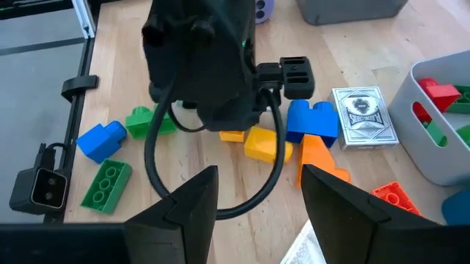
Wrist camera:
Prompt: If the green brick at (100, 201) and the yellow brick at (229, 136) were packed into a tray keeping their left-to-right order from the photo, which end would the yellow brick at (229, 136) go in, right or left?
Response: right

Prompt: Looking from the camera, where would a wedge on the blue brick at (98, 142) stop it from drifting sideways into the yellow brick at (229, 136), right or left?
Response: right

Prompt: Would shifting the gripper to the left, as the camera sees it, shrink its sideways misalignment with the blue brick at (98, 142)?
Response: yes

